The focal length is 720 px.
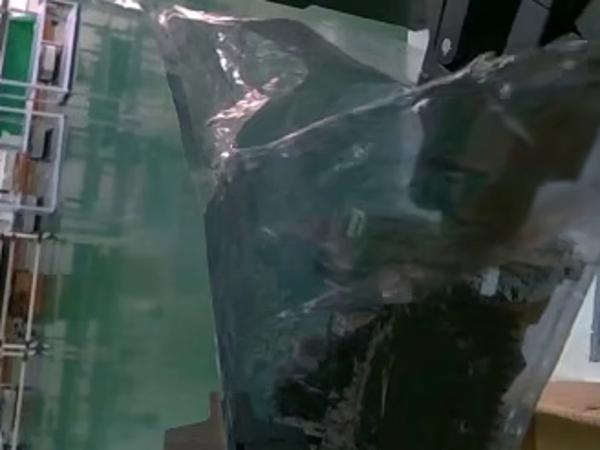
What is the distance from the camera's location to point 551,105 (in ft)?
0.507

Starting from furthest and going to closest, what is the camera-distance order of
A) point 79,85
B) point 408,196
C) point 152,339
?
point 79,85
point 152,339
point 408,196

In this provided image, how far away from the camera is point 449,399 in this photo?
0.584 ft

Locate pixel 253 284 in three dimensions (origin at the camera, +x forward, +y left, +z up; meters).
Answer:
(0.154, 0.010, -0.012)

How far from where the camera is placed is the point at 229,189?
0.152m

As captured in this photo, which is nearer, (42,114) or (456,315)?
(456,315)

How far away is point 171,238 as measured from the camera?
3.449 m

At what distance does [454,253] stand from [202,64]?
75 millimetres

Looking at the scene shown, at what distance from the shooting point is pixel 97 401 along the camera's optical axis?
4.162 metres

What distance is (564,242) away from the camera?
17.3cm

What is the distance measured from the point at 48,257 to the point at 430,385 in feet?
19.728

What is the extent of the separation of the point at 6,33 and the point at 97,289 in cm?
244.9

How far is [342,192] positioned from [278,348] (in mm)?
36

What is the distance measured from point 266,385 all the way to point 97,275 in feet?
14.955

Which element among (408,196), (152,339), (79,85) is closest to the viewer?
(408,196)

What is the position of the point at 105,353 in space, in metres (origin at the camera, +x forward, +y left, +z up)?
(4.202, 1.149, -0.758)

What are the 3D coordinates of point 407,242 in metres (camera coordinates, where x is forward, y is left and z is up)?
(0.159, -0.022, -0.003)

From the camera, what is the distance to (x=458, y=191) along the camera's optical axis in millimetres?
158

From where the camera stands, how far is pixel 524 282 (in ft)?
0.573

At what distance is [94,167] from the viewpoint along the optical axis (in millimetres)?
4902

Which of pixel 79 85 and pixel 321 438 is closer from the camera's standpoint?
pixel 321 438
